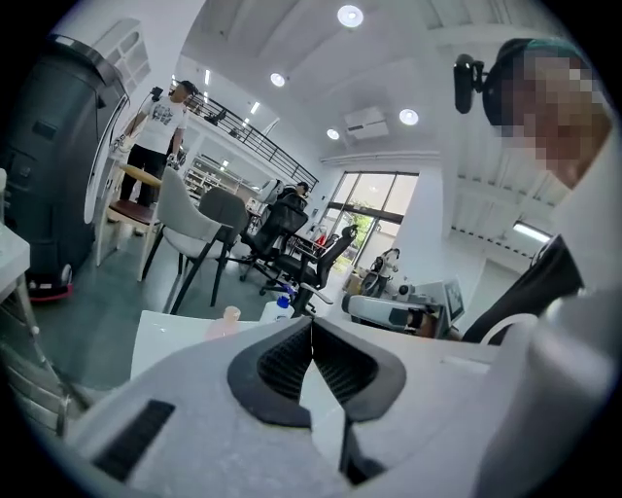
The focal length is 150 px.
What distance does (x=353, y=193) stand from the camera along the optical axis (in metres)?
5.805

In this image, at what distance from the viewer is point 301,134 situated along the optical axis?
223.50 inches

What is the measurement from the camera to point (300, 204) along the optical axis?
5.242 feet

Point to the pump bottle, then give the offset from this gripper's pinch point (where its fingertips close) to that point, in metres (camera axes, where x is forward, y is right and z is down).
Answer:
(280, 309), offset (0.220, -0.082, 0.100)

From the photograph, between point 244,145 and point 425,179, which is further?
point 244,145

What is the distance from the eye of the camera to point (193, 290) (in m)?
0.941

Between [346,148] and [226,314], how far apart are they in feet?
23.795

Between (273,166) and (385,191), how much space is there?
4.474m

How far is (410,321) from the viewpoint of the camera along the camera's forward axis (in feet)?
0.512

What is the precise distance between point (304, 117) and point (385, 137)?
3220mm

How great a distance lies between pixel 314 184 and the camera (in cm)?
704.6

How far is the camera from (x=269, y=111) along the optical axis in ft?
14.991

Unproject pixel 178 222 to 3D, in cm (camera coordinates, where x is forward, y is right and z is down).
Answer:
(55.2, -63.1, -11.1)

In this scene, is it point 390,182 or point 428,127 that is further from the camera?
point 390,182

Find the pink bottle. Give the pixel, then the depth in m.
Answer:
[228,320], 0.244 m

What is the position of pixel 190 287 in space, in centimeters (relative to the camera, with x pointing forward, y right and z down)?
(95.1, -95.4, 33.2)

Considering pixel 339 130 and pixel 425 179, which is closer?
pixel 425 179

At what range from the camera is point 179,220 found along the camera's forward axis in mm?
551

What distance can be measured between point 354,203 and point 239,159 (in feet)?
15.666
